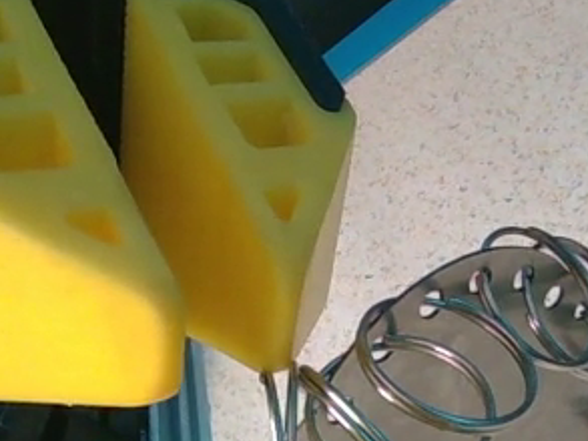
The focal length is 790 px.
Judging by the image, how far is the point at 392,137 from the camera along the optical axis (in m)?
0.561

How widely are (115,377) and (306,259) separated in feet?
0.081

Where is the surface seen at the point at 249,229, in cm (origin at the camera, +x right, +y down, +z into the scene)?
(-0.5, 0.1, 9.3)

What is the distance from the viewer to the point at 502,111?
504 mm

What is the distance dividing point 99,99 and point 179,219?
1.49 inches

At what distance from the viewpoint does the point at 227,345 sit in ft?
0.337

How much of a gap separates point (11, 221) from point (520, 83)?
47.2 centimetres

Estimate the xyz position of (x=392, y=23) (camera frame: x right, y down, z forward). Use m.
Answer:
(0.083, -0.168, 0.663)

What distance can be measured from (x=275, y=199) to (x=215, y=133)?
12mm

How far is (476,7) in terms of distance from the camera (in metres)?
0.589

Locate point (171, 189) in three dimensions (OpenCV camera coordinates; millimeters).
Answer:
(-18, -5, 112)

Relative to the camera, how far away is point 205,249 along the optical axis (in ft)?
0.343

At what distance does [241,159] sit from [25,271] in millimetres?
31

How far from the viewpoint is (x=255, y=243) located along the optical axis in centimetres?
9.2

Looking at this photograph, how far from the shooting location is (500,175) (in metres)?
0.472

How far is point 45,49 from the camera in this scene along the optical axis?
10.0cm

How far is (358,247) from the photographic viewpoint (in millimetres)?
515

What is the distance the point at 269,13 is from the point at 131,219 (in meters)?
0.054
